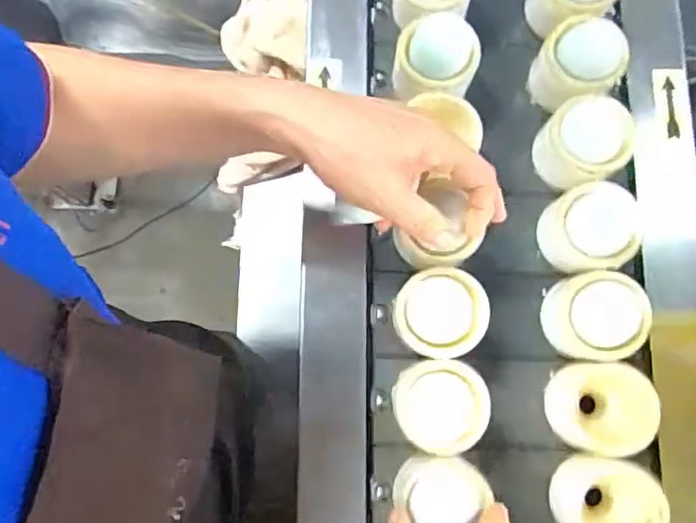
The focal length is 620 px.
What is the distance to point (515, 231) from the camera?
0.478 m

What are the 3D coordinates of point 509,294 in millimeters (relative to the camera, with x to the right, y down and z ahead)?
(123, 26, 474)

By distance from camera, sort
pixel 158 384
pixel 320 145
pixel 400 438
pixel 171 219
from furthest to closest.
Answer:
1. pixel 171 219
2. pixel 400 438
3. pixel 320 145
4. pixel 158 384

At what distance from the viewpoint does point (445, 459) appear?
1.314 feet

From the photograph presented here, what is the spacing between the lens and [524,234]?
0.476 meters

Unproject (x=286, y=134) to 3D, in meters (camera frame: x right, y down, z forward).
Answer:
(-0.035, -0.072, 0.352)

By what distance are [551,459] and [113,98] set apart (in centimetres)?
37.3

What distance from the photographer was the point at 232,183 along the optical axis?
2.538 ft

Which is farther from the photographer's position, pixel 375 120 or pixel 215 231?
pixel 215 231

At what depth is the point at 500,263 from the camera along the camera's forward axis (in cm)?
48.0

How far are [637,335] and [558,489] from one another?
12.0 cm

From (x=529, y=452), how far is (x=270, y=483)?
31.6cm

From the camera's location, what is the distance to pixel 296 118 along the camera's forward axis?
34.8 cm

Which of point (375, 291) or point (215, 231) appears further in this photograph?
point (215, 231)

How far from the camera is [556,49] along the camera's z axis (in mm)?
453

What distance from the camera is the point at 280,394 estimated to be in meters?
0.697

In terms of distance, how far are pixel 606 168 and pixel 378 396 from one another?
0.228 metres

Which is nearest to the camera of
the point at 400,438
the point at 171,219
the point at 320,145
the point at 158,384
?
the point at 158,384

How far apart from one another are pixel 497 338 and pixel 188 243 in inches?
47.10

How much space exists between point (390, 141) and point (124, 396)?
0.650 ft

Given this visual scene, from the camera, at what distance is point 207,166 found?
1440mm

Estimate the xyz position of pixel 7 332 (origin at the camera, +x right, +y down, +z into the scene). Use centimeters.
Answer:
(-11.8, 2.4, 21.4)

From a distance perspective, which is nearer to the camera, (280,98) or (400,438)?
(280,98)
